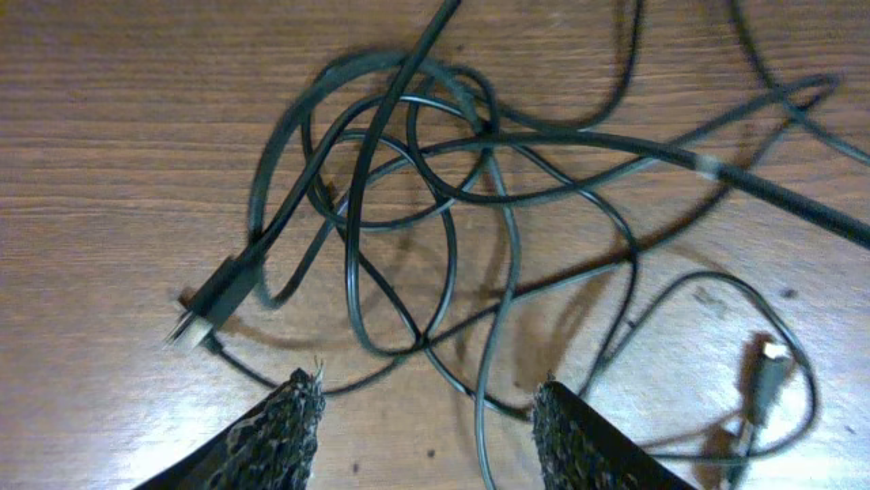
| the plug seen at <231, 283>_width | 0.017 metres |
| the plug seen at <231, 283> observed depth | 0.186 metres |
